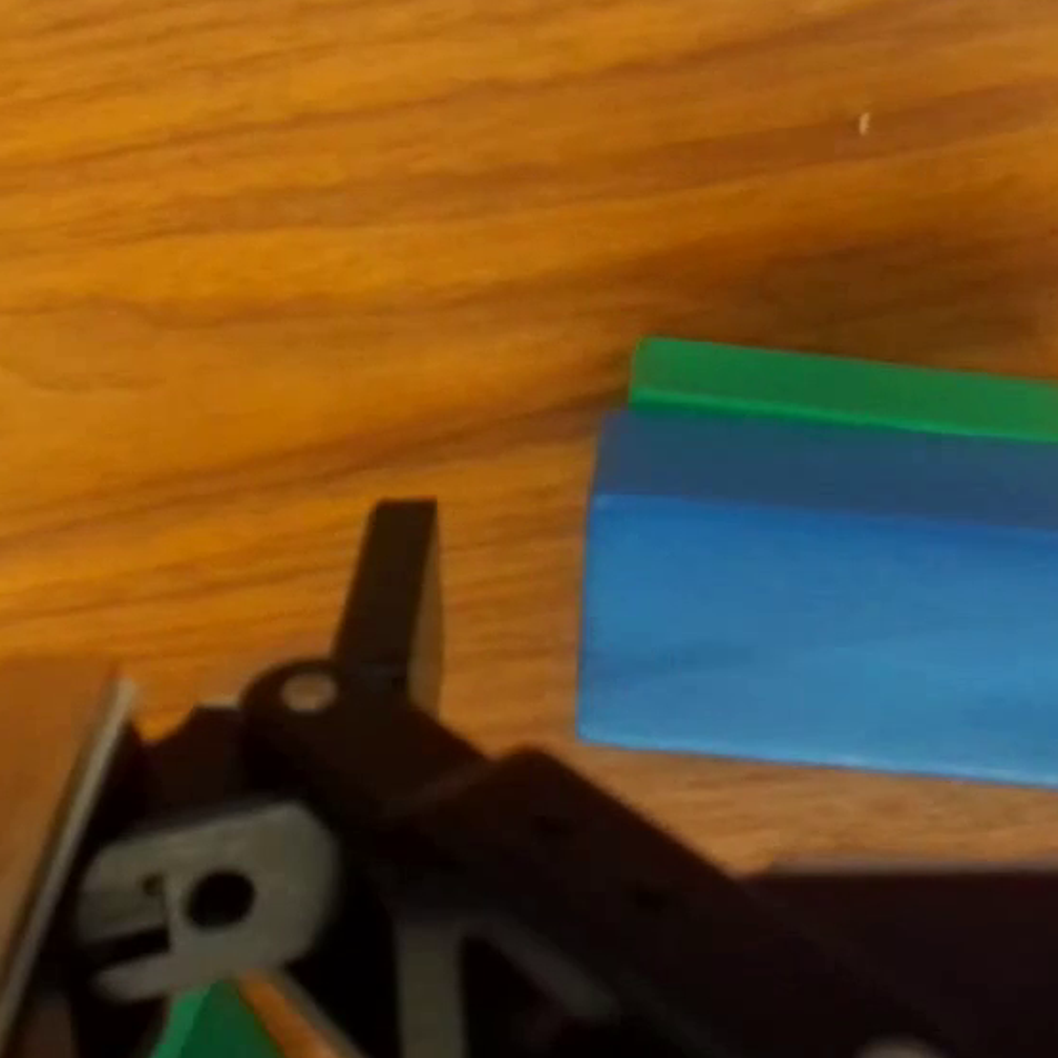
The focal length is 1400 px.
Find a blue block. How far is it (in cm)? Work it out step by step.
Pixel: (887, 636)
Edge pixels: (870, 768), (901, 433)
Span in pixels = √((901 - 870)² + (768 - 433)²) = 336 px
Actual span ≈ 4.0 cm
Distance = focal length × actual span / span in pixels = 1400 × 4.0 / 336 = 16.7 cm
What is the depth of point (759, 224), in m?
0.195
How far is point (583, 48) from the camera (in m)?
0.191
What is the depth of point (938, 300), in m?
0.196
